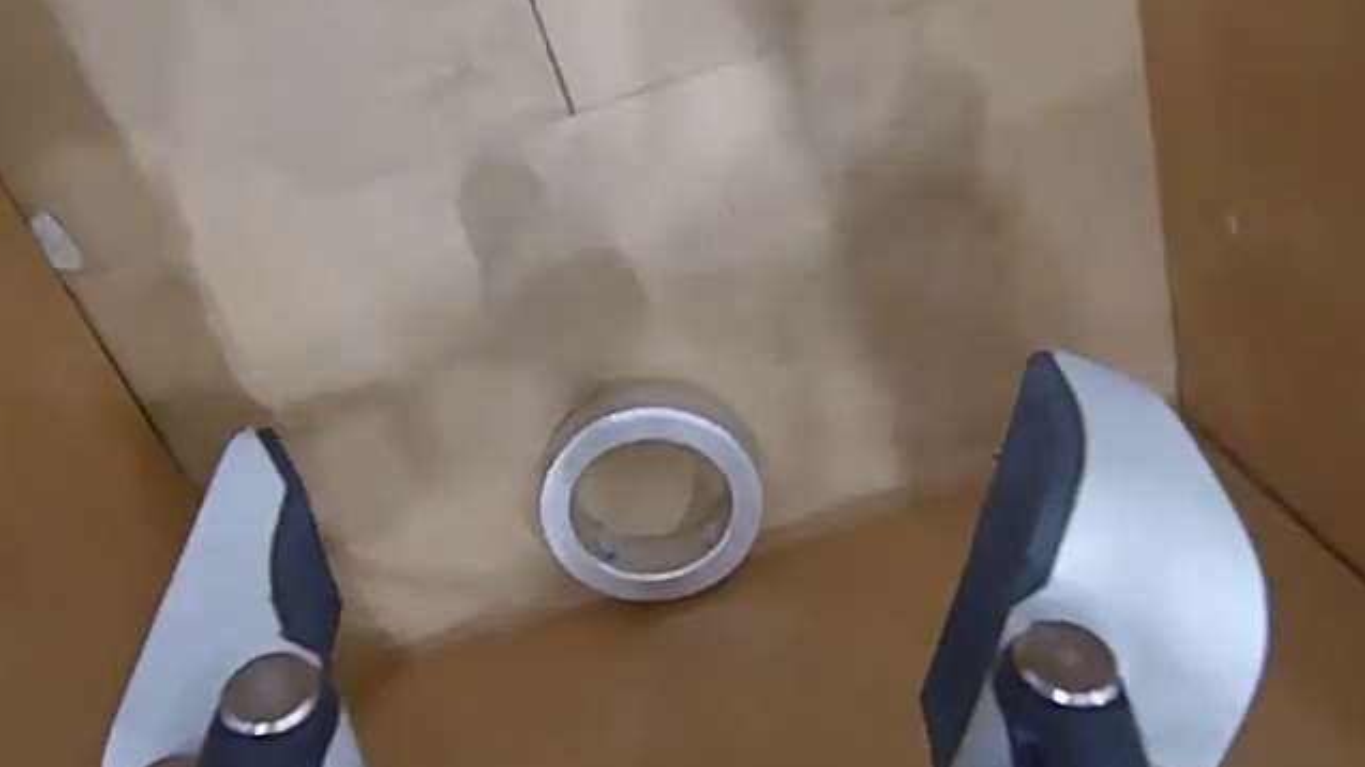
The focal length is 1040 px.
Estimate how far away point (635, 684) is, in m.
0.227
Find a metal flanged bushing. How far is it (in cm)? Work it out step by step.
Position in the image: (712, 523)
Endpoints: (541, 494), (761, 494)
Span in pixels = 761 - 541 = 220 px
Real span ≈ 5.0 cm
Distance = focal length · real span / span in pixels = 1040 · 5.0 / 220 = 23.6 cm
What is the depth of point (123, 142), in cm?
20.2
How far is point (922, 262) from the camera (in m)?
0.227
